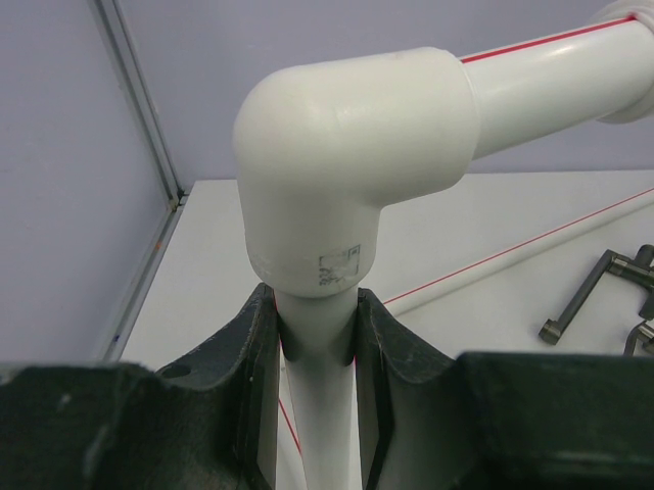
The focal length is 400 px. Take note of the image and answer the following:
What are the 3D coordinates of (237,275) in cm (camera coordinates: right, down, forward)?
(-12.6, 3.9, 56.2)

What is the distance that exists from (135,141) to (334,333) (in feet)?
2.046

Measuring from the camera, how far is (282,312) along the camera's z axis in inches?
4.63

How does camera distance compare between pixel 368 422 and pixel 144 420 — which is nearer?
pixel 144 420

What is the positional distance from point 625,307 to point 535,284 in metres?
0.106

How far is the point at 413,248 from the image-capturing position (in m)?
0.586

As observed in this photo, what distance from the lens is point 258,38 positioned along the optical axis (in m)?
0.570

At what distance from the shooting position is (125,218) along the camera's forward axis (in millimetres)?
594

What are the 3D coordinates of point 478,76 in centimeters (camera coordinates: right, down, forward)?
(3.6, -4.1, 9.6)

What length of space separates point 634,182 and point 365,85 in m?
0.792

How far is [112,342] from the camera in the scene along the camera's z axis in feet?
1.710

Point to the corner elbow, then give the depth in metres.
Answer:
(347,153), 0.081 metres

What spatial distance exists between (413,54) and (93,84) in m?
0.571

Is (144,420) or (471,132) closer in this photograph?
(144,420)

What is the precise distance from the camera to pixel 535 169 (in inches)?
28.28

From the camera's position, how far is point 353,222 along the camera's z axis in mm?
91

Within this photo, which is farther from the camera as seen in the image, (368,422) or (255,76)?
(255,76)

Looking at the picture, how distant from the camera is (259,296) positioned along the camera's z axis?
132 millimetres
